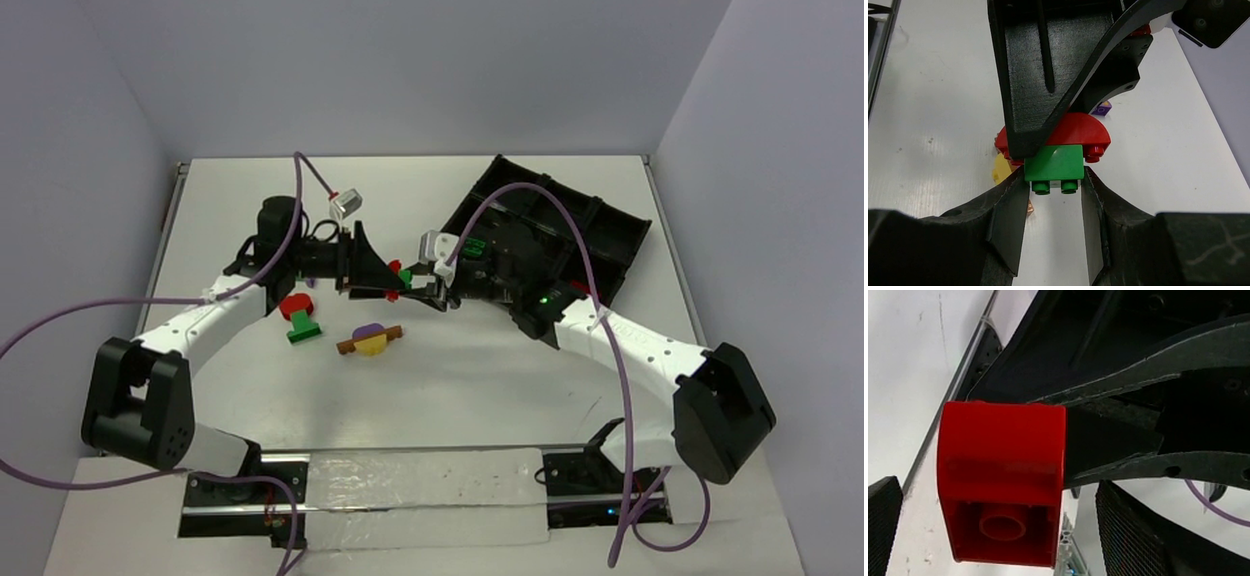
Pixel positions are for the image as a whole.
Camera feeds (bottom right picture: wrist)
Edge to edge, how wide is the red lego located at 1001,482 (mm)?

31 mm.

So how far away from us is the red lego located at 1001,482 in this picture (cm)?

10.7 cm.

